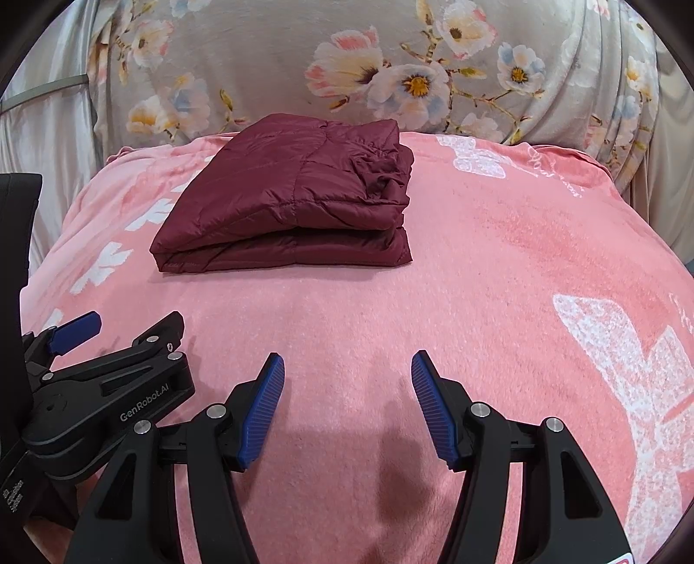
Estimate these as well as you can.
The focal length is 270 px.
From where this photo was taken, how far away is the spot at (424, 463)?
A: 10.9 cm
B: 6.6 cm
A
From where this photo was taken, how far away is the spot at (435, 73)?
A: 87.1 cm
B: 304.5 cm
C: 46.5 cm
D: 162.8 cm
C
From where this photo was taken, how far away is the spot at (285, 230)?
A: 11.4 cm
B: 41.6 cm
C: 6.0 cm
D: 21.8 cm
D
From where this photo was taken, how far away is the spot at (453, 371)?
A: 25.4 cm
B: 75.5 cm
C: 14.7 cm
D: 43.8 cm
C
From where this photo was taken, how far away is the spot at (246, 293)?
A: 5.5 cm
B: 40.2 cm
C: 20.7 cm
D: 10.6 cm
C
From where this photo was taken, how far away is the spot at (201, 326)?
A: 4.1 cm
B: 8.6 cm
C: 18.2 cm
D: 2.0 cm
C
